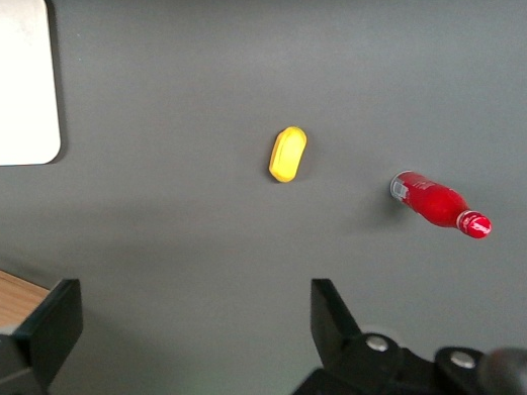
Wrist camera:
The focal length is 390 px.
In camera-relative terms, what left/right, up/down and forward/back movement carries the coke bottle at pixel <437, 202> to the position of the red cap at pixel <472, 223>?
=> 11 mm right / 17 mm down / 50 mm back
Can you confirm whether the coke bottle at pixel <437, 202> is wider than 30 mm? (Y/N)
=> Y
